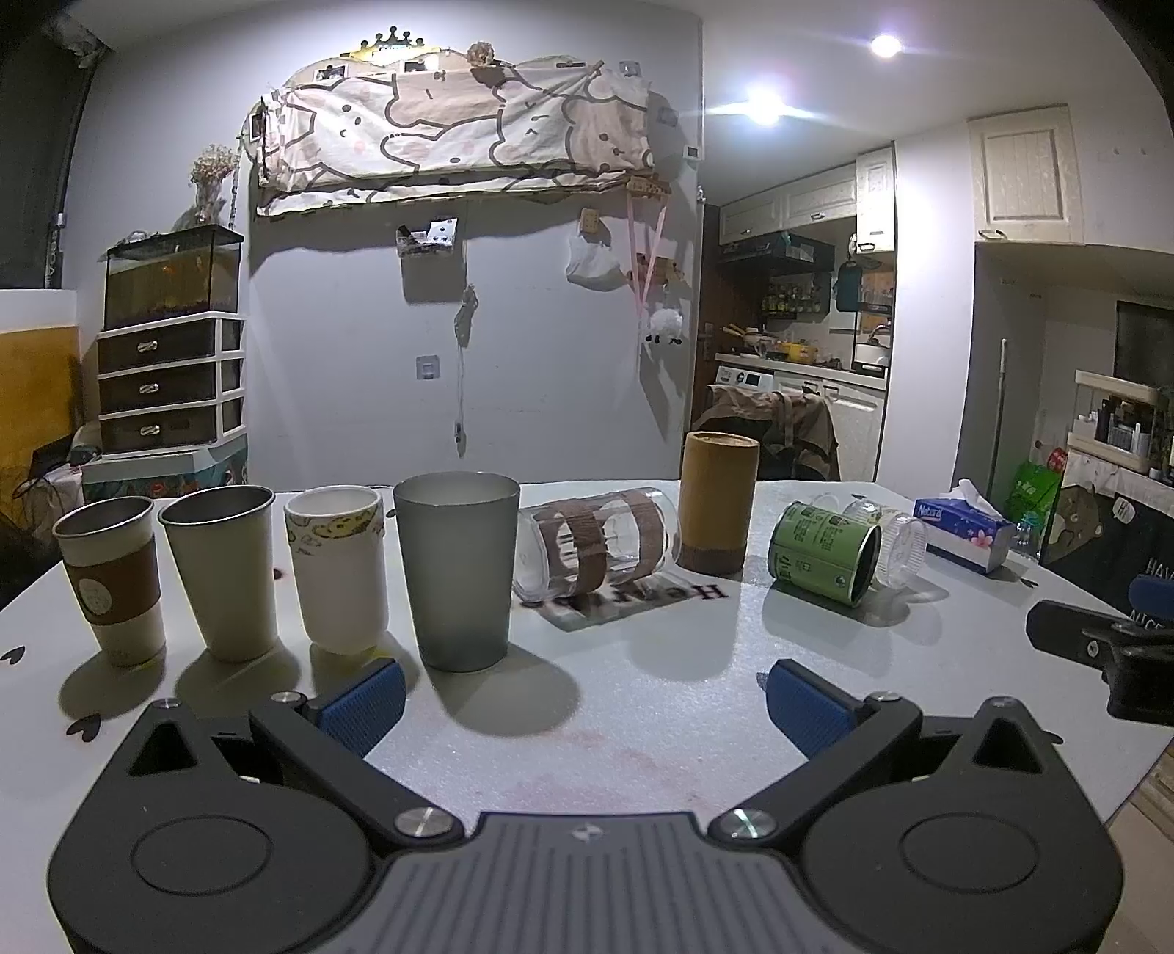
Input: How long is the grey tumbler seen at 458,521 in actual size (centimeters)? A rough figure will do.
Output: Approximately 13 cm.
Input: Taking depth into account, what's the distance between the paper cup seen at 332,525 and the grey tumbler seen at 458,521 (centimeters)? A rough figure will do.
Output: roughly 8 cm
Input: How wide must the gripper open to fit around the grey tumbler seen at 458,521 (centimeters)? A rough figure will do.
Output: 6 cm, roughly.
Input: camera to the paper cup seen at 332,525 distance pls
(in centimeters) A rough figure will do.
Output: About 29 cm from the camera.
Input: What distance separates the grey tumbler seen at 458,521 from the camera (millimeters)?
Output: Its depth is about 294 mm.
